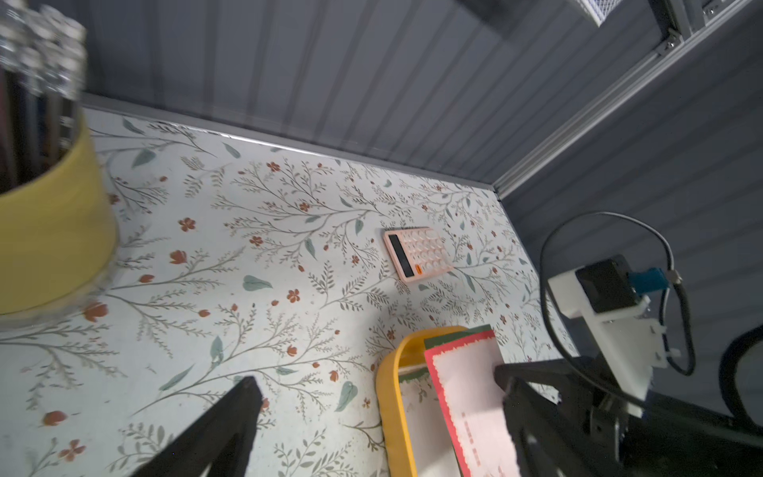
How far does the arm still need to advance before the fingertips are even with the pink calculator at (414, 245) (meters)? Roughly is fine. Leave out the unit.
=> 0.34
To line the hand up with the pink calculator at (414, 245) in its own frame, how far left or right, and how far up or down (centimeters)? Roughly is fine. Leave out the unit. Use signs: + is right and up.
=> (6, -13)
